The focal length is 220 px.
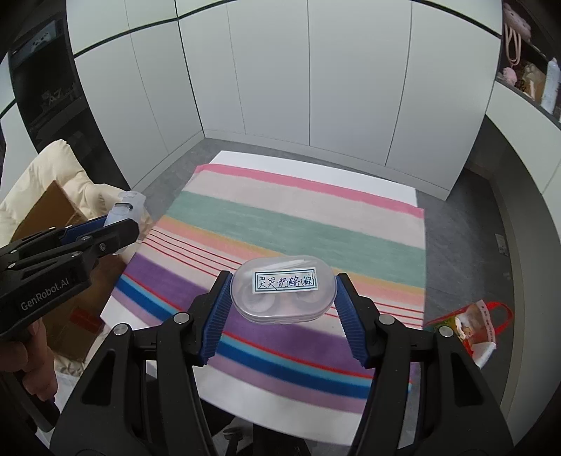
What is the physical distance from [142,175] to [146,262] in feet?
3.704

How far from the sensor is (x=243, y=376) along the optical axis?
0.244 meters

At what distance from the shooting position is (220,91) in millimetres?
1217

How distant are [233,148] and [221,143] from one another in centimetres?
14.7

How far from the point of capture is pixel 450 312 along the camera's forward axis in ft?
2.123

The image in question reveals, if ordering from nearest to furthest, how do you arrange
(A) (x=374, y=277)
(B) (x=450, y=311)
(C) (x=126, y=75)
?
(A) (x=374, y=277) < (B) (x=450, y=311) < (C) (x=126, y=75)

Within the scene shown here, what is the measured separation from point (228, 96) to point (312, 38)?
69.0cm

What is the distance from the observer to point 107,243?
10.8 cm

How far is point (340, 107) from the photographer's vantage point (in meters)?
0.983

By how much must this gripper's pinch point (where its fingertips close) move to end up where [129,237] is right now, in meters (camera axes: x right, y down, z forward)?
(-0.114, -0.024, 0.002)

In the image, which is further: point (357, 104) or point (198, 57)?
point (198, 57)

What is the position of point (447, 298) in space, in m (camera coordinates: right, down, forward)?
(0.723, 0.337, 0.689)

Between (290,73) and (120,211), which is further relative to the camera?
(290,73)

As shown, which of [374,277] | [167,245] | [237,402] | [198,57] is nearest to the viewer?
[237,402]

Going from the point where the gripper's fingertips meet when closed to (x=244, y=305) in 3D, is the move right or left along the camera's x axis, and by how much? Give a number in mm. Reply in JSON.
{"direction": "left", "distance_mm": 20}

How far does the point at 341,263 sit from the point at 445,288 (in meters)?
0.761

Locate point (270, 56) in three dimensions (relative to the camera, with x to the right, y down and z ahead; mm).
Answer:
(-57, -878, 906)

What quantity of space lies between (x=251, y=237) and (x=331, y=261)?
5.97 inches

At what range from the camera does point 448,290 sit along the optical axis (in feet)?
2.327

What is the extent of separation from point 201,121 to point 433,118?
1.578m

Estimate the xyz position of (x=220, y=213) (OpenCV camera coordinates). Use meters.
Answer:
(-0.129, -0.017, 0.441)

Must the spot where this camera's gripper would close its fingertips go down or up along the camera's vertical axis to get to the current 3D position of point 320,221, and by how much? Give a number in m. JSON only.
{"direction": "up", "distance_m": 0.036}

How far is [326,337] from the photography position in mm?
276

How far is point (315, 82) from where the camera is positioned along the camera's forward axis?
937 millimetres

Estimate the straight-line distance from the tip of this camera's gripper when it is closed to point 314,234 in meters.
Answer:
0.271

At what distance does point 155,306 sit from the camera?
12.28 inches

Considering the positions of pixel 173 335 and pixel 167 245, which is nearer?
pixel 173 335
